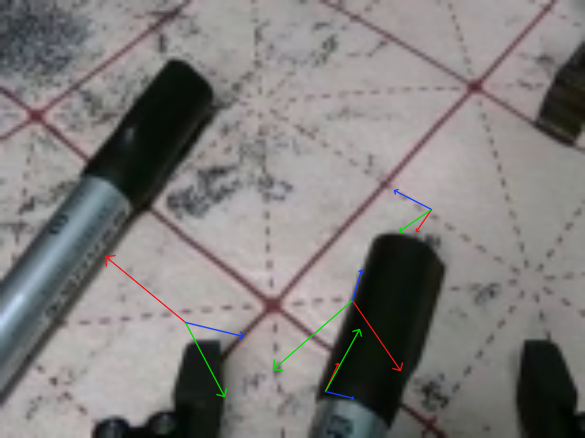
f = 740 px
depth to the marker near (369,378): 6.8 inches.
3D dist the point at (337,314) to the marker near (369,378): 1.2 inches.
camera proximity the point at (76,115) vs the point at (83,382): The point at (83,382).
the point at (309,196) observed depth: 8.6 inches.
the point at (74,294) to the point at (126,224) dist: 0.9 inches.
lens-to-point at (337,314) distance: 7.8 inches.
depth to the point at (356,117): 9.1 inches.
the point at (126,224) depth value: 8.4 inches.
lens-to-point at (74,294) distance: 8.0 inches.
